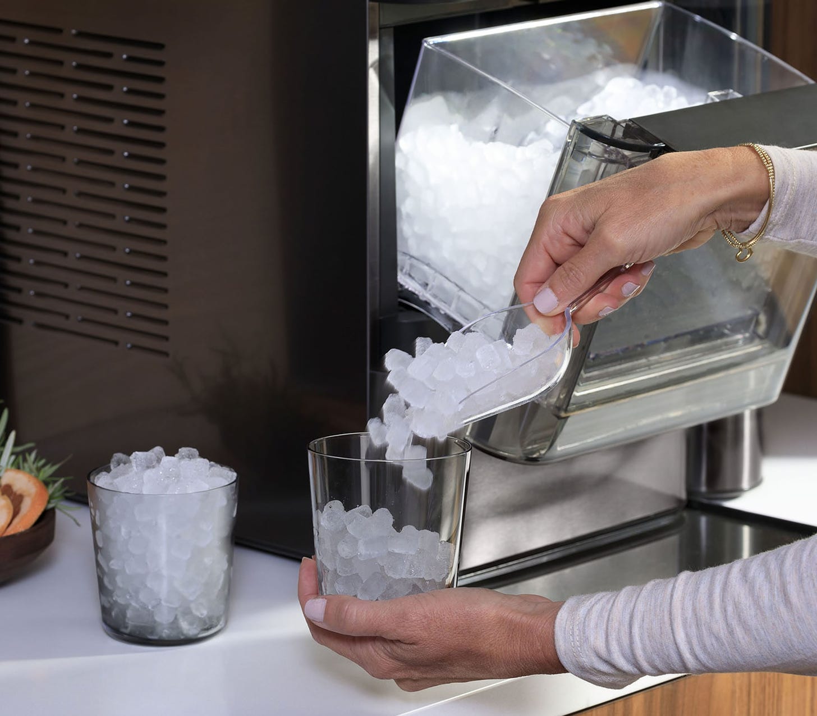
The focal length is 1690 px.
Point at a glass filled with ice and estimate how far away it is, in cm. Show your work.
Pixel: (163, 545)
Edge pixels: (159, 447), (164, 643)
Apparent size = √((164 - 159)² + (643 - 447)²) = 196 px
Actual size ≈ 10.8 cm
Depth = focal length × actual size / apparent size = 1690 × 10.8 / 196 = 93.1 cm
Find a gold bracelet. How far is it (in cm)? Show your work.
Pixel: (755, 238)
Edge pixels: (741, 262), (768, 153)
Apparent size = √((768 - 741)² + (262 - 153)²) = 112 px
Actual size ≈ 6.2 cm
Depth = focal length × actual size / apparent size = 1690 × 6.2 / 112 = 93.6 cm
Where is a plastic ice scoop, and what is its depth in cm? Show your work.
Pixel: (519, 355)
Edge pixels: (458, 411), (630, 264)
Apparent size = √((630 - 458)² + (411 - 264)²) = 226 px
Actual size ≈ 11.7 cm
Depth = focal length × actual size / apparent size = 1690 × 11.7 / 226 = 87.5 cm
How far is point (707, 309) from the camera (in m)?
1.022
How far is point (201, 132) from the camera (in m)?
1.024
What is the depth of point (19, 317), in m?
1.166
